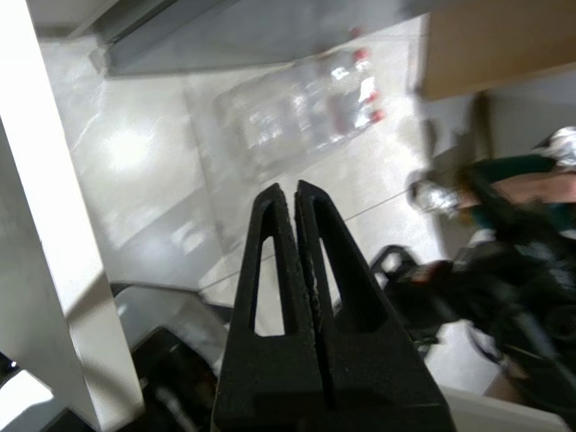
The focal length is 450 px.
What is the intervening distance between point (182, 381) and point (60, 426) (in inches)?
9.29

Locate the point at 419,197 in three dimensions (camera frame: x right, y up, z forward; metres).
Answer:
(0.537, 0.078, 1.891)

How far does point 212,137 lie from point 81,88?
355 millimetres

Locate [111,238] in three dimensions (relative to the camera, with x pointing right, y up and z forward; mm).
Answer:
(-394, -49, 960)

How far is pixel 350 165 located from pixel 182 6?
3.264 feet

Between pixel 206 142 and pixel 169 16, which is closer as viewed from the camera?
pixel 169 16

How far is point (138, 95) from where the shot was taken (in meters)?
1.025

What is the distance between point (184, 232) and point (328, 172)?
61.0 centimetres

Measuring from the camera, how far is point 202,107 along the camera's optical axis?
1171 mm

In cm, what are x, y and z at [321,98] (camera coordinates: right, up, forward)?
(9.0, 34.0, 130.4)

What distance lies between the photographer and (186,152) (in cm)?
111.1

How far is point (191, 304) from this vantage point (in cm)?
79.1

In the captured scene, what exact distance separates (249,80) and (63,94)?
51.3 centimetres

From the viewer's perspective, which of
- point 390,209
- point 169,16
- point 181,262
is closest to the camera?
point 169,16

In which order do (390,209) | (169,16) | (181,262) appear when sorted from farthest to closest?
(390,209)
(181,262)
(169,16)

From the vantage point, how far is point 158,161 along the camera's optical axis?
3.459 feet

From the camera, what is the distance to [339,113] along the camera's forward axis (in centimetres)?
133.6

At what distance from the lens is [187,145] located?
3.661 feet

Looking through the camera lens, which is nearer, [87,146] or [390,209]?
[87,146]

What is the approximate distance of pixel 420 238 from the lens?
1.893 meters

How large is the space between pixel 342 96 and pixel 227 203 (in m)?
0.473

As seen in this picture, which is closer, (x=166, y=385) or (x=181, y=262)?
(x=166, y=385)

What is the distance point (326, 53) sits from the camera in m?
1.278
